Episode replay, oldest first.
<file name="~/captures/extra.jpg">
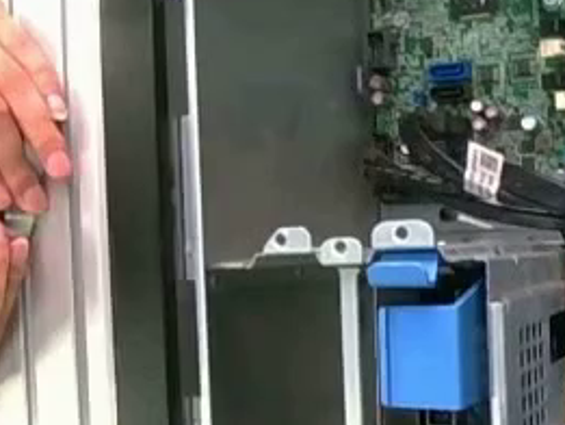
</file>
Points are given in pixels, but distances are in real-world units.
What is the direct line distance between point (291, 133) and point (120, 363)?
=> 103 millimeters
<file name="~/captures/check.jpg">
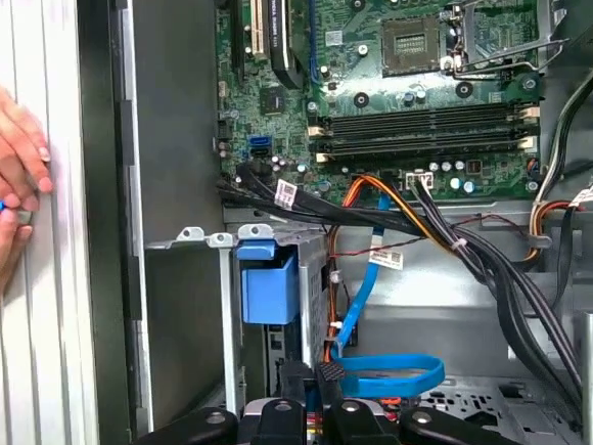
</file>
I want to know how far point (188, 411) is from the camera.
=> 270 millimeters
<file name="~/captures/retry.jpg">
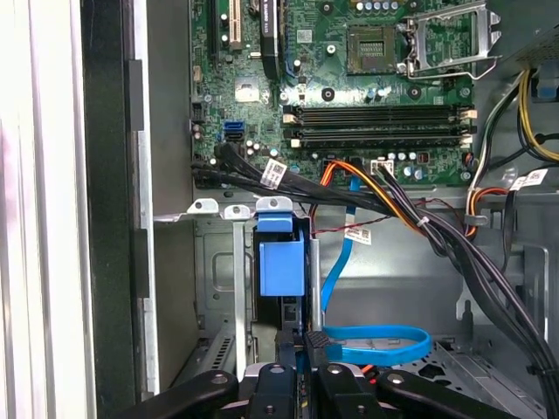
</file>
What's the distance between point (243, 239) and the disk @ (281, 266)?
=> 23 millimeters
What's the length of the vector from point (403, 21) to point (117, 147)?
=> 269 millimeters
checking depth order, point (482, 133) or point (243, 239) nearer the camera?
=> point (243, 239)
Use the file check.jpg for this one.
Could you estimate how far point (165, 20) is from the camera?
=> 246 millimeters
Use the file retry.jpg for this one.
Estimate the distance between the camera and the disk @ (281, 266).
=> 168 millimeters
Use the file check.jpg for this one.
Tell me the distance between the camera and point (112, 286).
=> 194 millimeters
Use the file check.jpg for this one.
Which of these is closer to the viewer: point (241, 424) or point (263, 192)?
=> point (241, 424)
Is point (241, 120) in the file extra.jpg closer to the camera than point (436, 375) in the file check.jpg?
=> no
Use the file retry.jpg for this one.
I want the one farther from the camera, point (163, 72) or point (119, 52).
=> point (163, 72)
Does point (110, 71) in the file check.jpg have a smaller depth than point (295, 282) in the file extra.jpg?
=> yes
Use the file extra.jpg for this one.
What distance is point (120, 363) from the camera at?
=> 246 millimeters
